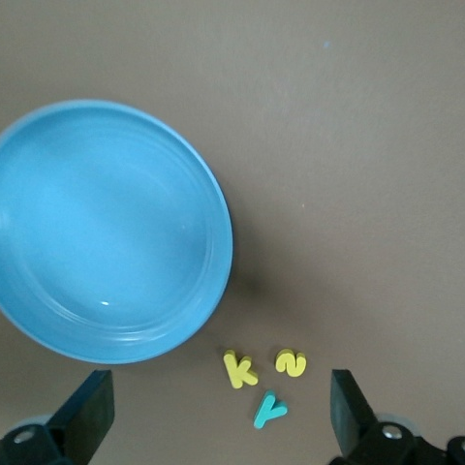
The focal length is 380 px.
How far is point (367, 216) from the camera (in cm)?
29.4
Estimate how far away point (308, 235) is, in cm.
29.8
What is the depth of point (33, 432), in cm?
10.5
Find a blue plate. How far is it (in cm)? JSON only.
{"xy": [98, 220], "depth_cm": 29.6}
